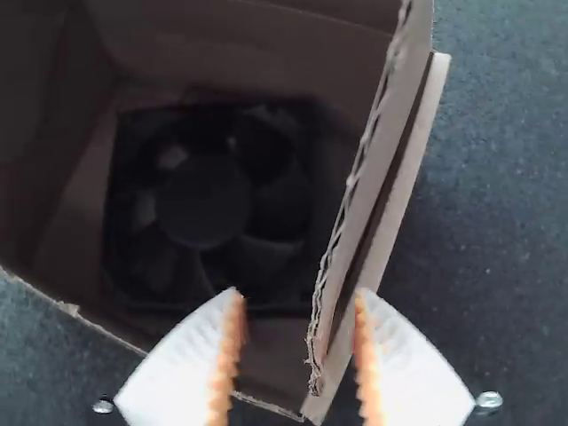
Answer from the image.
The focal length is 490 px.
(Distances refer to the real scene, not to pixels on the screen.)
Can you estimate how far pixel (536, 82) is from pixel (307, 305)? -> roughly 0.196 metres
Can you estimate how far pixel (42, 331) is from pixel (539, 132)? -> roughly 0.294 metres
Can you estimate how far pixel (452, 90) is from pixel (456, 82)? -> roughly 0.007 metres
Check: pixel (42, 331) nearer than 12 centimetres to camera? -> no
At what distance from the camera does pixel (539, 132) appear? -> roughly 0.242 metres
